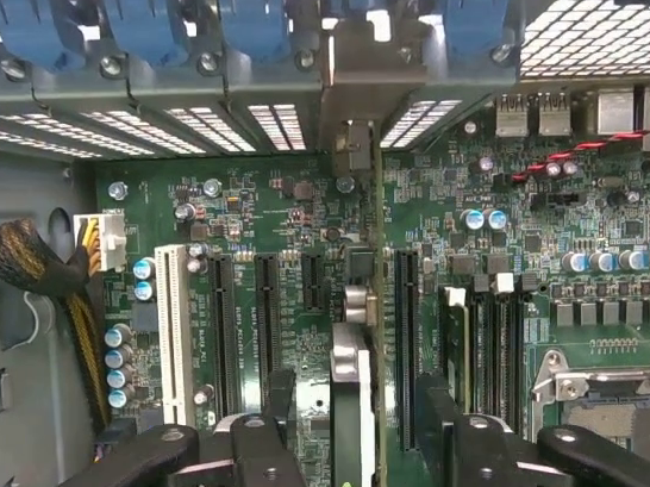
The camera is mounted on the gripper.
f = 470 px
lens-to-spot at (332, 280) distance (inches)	8.3
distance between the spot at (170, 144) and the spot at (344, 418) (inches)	4.3
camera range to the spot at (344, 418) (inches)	5.3
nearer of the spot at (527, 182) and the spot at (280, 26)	spot at (280, 26)
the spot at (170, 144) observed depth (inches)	6.6
